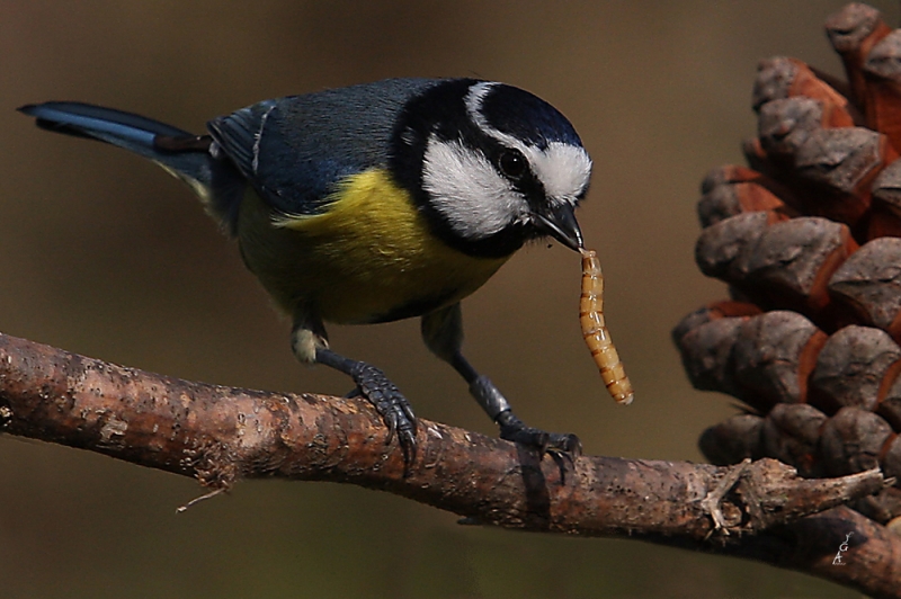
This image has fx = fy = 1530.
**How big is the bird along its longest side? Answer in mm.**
around 105 mm

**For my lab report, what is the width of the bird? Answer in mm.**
around 55 mm

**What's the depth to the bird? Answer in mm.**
around 273 mm

